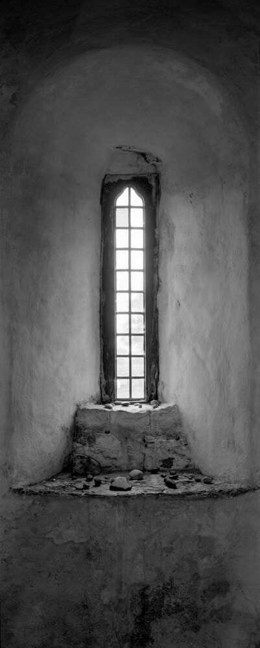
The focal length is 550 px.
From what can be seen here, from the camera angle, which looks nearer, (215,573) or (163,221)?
(215,573)

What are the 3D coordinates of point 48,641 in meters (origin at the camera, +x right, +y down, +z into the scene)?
(-0.44, 1.71, 2.98)

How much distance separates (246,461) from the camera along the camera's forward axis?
3016mm

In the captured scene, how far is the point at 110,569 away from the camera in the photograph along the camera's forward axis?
298 cm

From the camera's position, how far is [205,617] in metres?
2.98

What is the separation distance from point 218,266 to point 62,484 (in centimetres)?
153

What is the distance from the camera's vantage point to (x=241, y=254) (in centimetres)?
302

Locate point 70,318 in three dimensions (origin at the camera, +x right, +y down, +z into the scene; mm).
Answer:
(-368, -34, 3412)

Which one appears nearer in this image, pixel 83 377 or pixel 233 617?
pixel 233 617

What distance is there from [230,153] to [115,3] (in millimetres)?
1000

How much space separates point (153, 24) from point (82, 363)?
1.99 metres

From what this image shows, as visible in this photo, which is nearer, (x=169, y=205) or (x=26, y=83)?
(x=26, y=83)

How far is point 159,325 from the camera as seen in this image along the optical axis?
374 cm

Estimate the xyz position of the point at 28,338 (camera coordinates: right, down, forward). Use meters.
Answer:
(-0.58, 0.08, 3.13)

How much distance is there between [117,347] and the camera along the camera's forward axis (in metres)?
3.78

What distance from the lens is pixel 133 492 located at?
9.86ft

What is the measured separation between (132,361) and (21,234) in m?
1.19

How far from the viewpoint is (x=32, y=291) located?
316 centimetres

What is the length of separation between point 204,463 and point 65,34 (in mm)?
2534

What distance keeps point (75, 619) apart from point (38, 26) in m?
3.18

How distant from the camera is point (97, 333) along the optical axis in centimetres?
370
